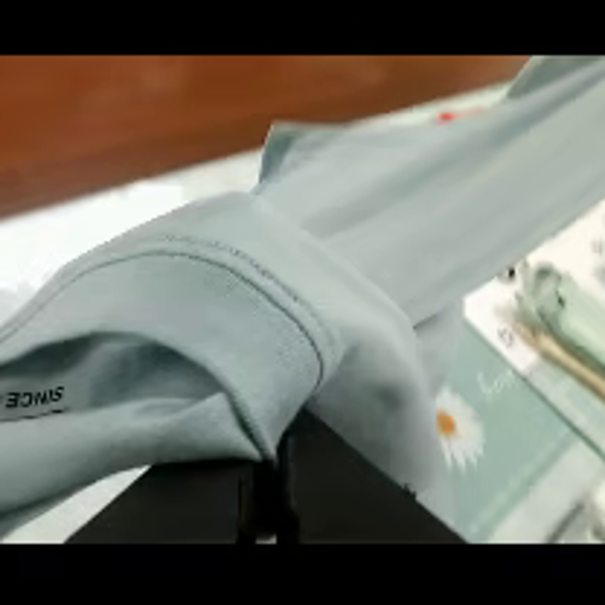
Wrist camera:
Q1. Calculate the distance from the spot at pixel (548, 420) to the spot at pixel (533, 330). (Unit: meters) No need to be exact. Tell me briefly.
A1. It comes to 0.15 m.

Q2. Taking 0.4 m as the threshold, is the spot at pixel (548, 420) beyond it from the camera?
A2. Yes.

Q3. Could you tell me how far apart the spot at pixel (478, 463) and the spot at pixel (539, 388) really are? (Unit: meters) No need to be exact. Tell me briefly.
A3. The distance is about 0.19 m.

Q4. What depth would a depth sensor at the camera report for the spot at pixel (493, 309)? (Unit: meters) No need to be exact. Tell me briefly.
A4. I'd estimate 1.03 m.

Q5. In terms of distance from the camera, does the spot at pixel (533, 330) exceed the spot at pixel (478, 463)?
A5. Yes.

